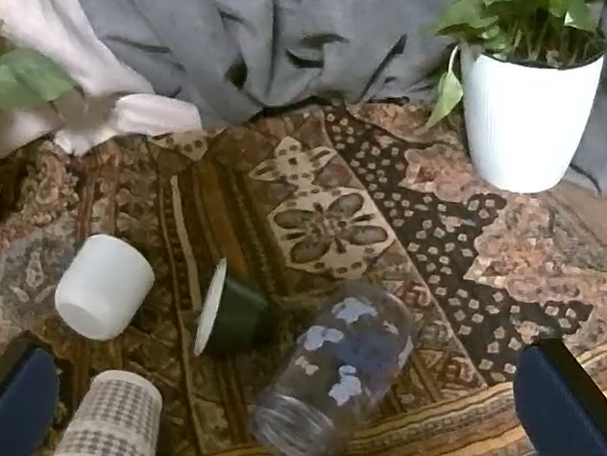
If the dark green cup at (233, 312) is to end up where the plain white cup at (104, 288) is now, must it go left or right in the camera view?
left
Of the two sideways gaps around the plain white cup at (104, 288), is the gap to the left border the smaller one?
yes
